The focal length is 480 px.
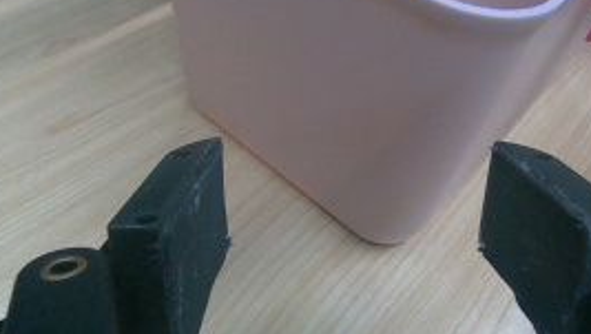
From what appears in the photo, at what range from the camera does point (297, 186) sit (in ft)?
0.752

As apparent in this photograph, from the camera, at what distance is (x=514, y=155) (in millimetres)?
91

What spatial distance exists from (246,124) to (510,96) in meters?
0.118

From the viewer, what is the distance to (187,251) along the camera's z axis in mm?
82

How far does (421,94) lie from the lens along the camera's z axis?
143 mm

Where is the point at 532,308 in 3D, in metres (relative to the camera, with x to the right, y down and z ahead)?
(0.043, 0.026, 0.085)

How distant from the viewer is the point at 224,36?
0.653 feet

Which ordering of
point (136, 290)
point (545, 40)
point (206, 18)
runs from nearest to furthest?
point (136, 290) < point (545, 40) < point (206, 18)

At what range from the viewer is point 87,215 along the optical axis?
0.219 meters

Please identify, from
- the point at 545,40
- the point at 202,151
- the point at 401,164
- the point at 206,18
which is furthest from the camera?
the point at 206,18

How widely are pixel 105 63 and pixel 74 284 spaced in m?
0.242

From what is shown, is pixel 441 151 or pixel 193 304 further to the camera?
pixel 441 151

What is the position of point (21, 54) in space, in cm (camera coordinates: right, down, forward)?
(-15.8, -6.5, 28.1)

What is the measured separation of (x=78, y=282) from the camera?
67mm

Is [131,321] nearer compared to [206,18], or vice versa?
[131,321]

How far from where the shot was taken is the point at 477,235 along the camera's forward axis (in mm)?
226

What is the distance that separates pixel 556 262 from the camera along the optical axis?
0.255 feet

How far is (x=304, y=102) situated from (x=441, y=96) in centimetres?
6.0

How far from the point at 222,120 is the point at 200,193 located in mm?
161

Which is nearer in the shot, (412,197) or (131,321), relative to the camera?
(131,321)

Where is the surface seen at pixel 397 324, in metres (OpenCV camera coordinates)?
(0.042, 0.065, 0.197)

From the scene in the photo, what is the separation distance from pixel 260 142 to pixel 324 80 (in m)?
0.070

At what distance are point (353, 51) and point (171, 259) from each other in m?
0.098
